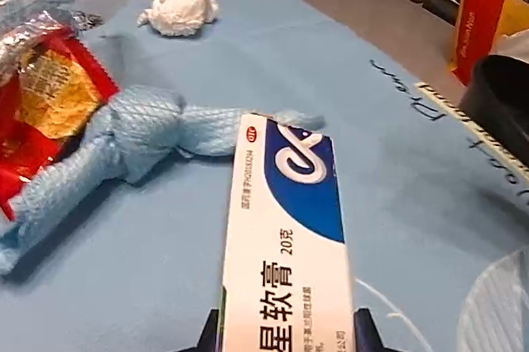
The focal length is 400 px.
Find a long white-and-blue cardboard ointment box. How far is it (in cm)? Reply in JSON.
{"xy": [284, 291], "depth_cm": 11.6}
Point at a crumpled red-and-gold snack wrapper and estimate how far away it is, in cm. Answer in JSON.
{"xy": [42, 107], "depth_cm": 15.7}
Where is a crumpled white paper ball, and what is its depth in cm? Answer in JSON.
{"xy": [180, 10], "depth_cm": 22.7}
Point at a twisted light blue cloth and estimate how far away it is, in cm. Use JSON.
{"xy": [107, 154], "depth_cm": 14.2}
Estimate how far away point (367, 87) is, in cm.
24.0
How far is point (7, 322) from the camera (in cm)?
11.3
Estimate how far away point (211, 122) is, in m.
0.17
